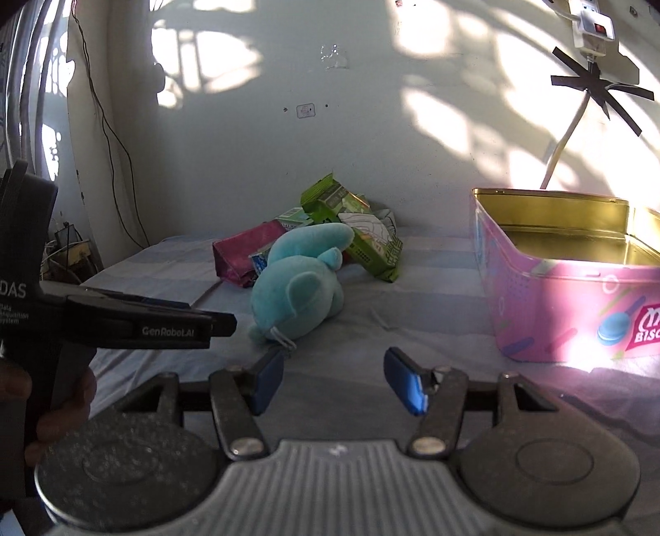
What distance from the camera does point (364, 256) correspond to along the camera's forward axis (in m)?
0.308

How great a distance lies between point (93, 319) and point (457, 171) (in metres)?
0.486

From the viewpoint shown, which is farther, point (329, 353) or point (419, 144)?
point (419, 144)

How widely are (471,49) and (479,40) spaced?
0.075ft

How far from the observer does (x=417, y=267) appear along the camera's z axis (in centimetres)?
32.9

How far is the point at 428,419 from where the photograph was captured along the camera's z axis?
0.218ft

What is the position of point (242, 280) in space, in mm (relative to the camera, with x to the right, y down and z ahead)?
(-108, -3, 338)

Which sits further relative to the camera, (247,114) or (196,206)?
(196,206)

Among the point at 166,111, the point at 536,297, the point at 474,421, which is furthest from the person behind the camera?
the point at 166,111

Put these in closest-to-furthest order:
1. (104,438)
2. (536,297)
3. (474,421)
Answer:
1. (104,438)
2. (474,421)
3. (536,297)

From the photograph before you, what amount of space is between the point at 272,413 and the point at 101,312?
11.2 centimetres

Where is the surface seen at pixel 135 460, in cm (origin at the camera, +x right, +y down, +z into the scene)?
(-4.0, 3.5, 4.4)

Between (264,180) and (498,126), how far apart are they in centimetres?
42.2

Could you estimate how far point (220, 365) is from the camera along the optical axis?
0.702ft

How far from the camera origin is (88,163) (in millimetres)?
541

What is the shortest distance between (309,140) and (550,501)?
544mm

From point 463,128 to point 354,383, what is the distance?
413mm

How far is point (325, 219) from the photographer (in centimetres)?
29.9

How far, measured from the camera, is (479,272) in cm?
29.9

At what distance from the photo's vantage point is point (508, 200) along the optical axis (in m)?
0.391

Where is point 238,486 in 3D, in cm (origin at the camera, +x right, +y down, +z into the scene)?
(-1.8, 3.6, 4.4)

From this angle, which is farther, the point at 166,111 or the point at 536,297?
the point at 166,111

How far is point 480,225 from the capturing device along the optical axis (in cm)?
27.4
